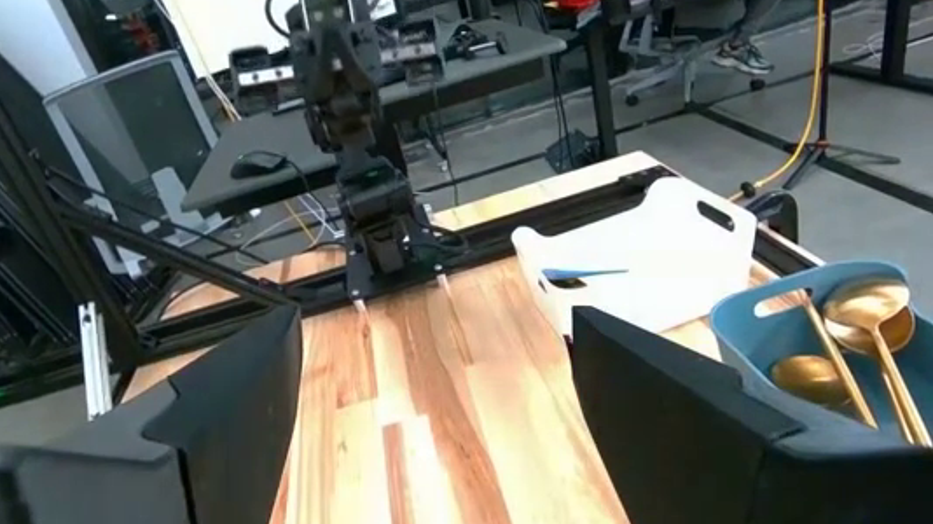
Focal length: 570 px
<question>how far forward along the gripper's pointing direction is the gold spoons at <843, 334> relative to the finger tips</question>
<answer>24.9cm</answer>
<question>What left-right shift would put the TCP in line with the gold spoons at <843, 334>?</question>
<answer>right by 30.9cm</answer>
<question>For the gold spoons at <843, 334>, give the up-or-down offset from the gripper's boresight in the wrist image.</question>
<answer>down by 15.4cm</answer>
